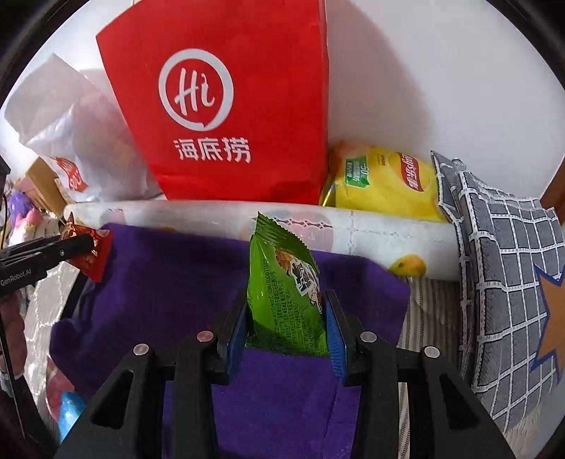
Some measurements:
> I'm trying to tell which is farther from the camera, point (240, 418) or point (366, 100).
point (366, 100)
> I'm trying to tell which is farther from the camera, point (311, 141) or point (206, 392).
point (311, 141)
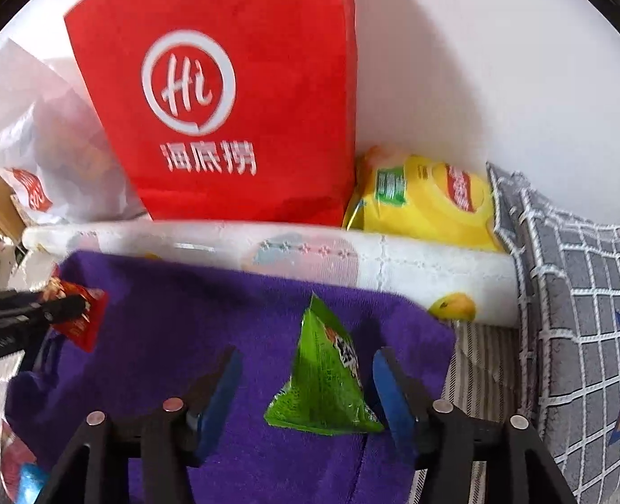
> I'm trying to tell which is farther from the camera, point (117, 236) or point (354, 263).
point (117, 236)
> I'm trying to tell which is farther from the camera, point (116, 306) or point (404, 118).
point (404, 118)
